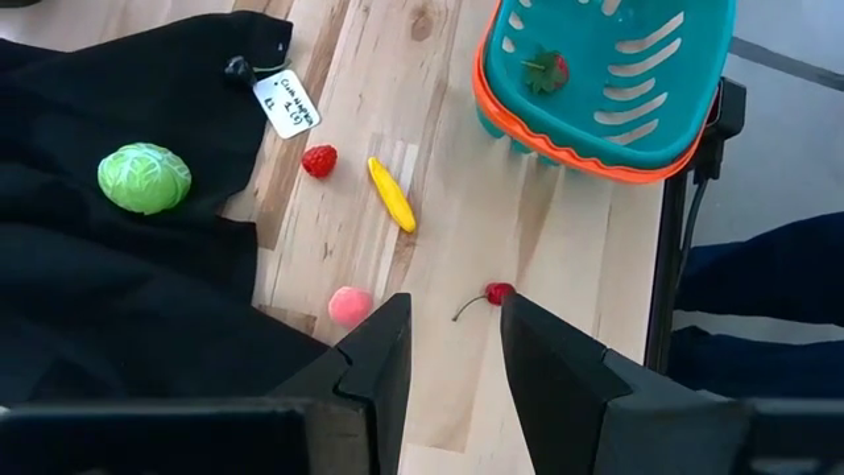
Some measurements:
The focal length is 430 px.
Roughly how far is the red berry near (321, 157) from the pink ball near (350, 304) in the actual scene?
A) 0.113 meters B) 0.171 meters
Answer:
A) 0.113 meters
Wider than 0.016 meters? I mean the white tag.
A) No B) Yes
Answer:
B) Yes
What's the camera's distance to the white tag?
A) 0.073 meters B) 0.735 meters C) 0.158 meters D) 0.340 meters
Answer:
D) 0.340 meters
Find the distance between the pink ball and the camera.
A) 0.141 meters B) 0.310 meters C) 0.064 meters
Answer:
B) 0.310 meters
